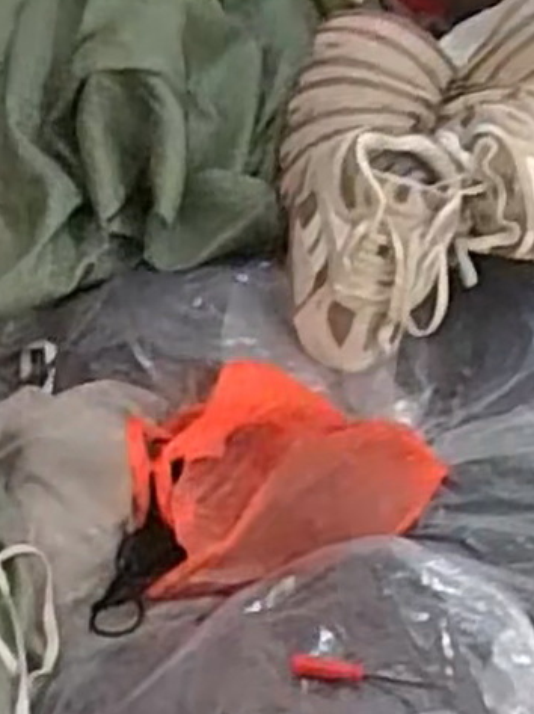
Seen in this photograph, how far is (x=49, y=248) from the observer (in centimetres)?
116.3

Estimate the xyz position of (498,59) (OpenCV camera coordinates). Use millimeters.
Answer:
(260, -333, 1237)

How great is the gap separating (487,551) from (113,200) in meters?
0.499

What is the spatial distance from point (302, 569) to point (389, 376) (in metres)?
0.264

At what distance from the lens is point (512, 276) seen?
3.626 ft

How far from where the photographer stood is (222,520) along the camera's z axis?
931mm

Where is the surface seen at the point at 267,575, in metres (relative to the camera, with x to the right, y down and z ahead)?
(0.001, 0.168, 0.889)

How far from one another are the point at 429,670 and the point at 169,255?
0.534 metres

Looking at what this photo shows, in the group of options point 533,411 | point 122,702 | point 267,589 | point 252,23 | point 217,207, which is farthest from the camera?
point 252,23

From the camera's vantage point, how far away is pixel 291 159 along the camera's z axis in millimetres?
1220

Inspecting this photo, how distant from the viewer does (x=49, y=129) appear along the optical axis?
3.783 ft

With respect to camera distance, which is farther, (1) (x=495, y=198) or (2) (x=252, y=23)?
(2) (x=252, y=23)

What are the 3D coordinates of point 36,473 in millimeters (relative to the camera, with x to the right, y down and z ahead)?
(-190, 95, 950)

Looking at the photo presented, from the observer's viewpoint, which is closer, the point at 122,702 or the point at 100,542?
the point at 122,702

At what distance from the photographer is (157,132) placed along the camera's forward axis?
1.122 m

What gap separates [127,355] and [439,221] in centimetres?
31.2

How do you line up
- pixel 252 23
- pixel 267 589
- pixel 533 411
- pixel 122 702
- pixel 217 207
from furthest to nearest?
pixel 252 23 > pixel 217 207 > pixel 533 411 > pixel 267 589 > pixel 122 702

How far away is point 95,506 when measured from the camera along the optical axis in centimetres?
94.0

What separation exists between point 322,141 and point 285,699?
62.5 centimetres

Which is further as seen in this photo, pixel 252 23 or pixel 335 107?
pixel 252 23

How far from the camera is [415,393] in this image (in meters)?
1.067

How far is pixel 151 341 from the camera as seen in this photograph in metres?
1.065

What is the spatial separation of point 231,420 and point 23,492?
184 mm
